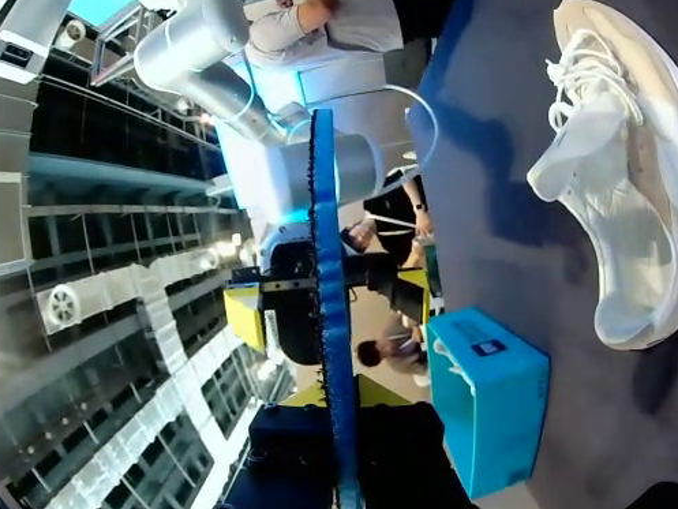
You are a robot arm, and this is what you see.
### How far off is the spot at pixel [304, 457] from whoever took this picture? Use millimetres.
66 millimetres

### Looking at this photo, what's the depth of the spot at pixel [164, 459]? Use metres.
3.280 metres

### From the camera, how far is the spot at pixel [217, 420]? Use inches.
190.5 inches

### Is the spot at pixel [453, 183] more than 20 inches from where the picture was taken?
yes

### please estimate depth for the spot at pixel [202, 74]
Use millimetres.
370 millimetres

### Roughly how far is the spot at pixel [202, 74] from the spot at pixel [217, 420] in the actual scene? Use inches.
245.3 inches

